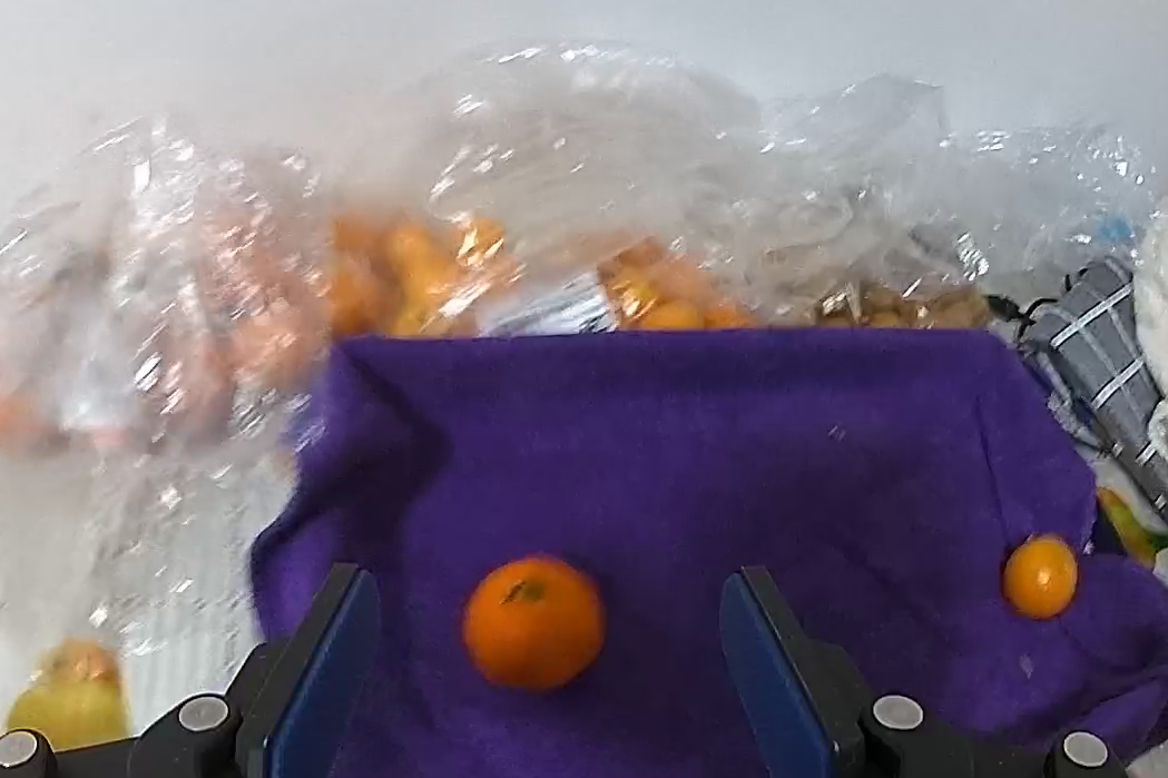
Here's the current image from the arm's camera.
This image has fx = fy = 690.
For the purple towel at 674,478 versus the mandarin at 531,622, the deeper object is the purple towel.
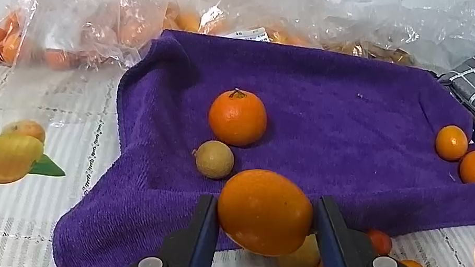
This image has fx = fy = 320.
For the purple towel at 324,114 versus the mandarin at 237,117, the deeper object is the purple towel.
